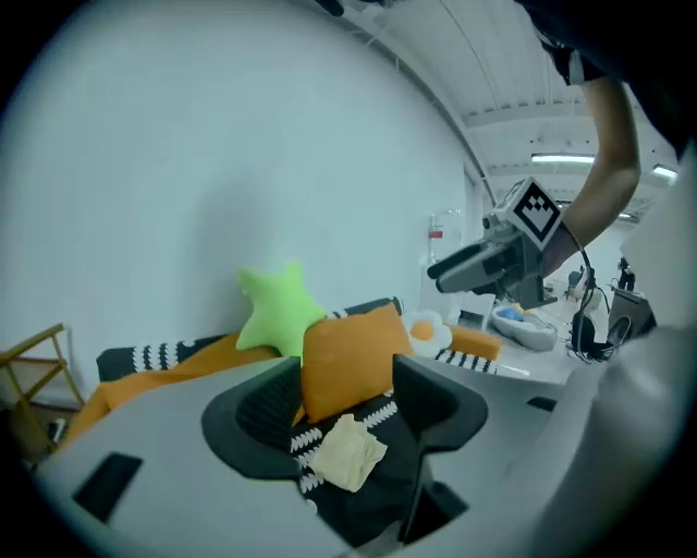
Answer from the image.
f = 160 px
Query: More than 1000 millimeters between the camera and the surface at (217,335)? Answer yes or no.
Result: no
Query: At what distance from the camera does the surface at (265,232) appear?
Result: About 644 millimeters from the camera.
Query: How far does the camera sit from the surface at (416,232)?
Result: Looks like 1220 millimeters.
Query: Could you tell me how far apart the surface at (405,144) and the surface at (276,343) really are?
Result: Around 1629 millimeters, point to point.
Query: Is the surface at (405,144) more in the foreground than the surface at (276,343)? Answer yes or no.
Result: no
